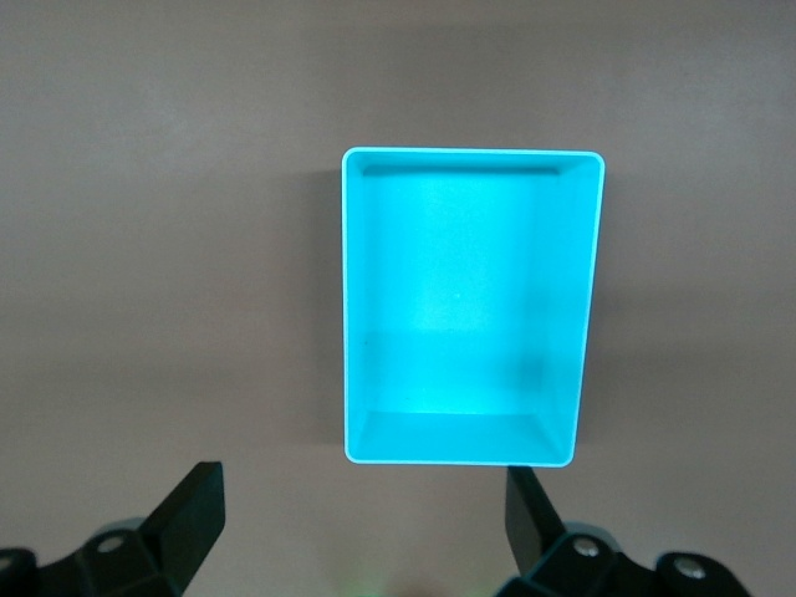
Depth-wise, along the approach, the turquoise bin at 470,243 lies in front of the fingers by 0.38 m.
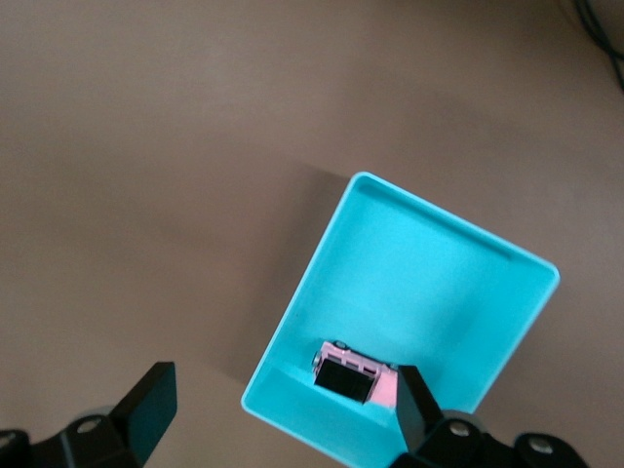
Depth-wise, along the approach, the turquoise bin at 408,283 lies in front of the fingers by 0.31 m.
